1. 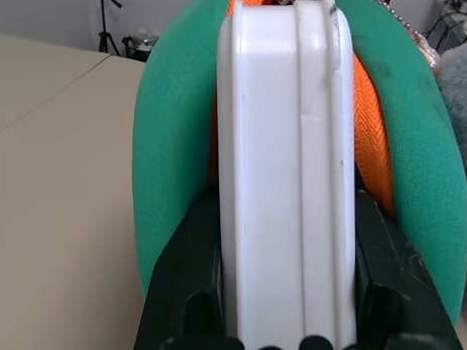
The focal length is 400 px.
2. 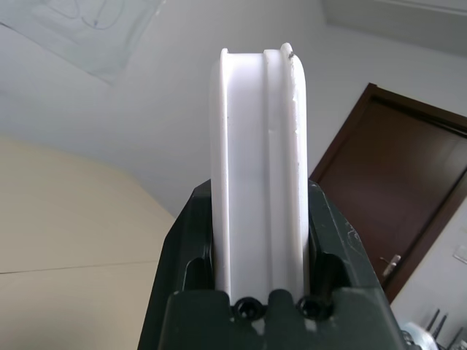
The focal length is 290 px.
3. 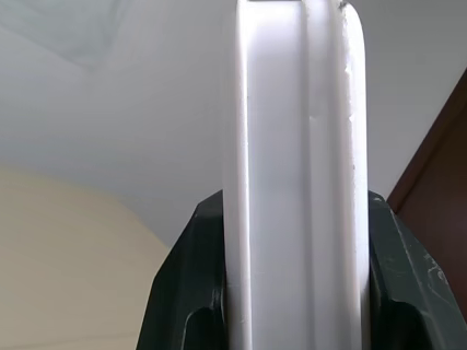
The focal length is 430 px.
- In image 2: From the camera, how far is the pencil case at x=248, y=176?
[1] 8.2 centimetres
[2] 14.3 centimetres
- [1] 8.2 centimetres
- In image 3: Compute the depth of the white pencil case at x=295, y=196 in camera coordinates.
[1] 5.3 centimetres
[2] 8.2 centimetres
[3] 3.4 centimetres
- [2] 8.2 centimetres
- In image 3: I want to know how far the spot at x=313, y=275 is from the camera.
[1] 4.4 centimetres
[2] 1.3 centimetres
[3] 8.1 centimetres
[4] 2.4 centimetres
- [3] 8.1 centimetres
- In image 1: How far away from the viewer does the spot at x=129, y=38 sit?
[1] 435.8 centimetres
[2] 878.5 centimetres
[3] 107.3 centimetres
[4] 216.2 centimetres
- [4] 216.2 centimetres
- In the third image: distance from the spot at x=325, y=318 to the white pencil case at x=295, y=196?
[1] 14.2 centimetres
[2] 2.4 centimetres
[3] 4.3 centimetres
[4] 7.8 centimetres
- [2] 2.4 centimetres
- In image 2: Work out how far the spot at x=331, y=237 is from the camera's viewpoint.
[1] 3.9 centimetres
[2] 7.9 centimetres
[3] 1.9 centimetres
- [2] 7.9 centimetres
